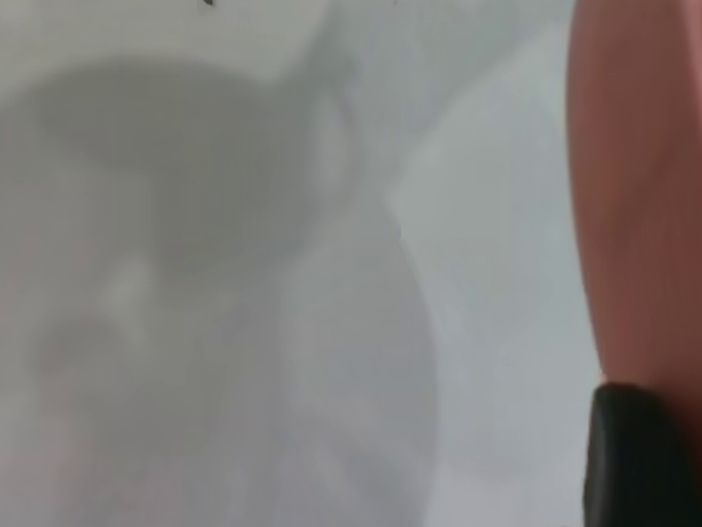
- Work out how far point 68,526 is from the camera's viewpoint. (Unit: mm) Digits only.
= 298
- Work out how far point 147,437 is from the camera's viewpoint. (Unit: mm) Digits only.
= 316
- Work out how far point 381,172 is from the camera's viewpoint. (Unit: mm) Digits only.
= 393
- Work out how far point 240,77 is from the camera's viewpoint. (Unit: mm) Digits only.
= 354
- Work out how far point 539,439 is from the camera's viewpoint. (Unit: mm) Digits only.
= 433
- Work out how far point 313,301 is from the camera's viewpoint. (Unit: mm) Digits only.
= 364
